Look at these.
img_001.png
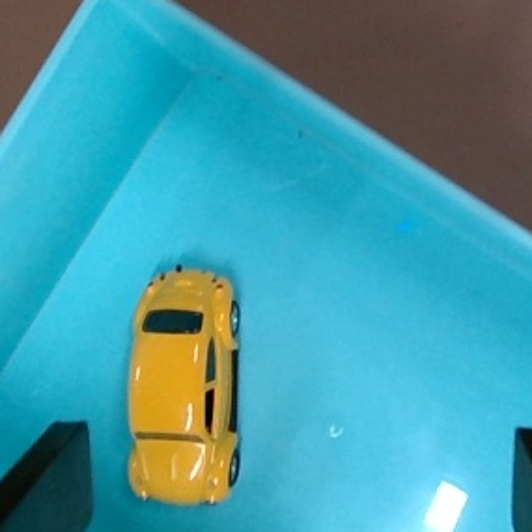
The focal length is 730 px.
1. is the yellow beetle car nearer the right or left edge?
Left.
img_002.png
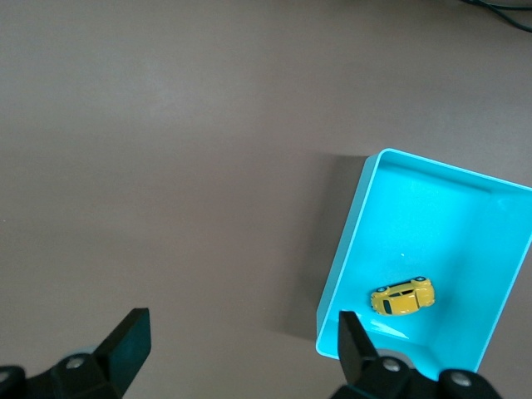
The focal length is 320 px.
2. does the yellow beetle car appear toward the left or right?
Right.
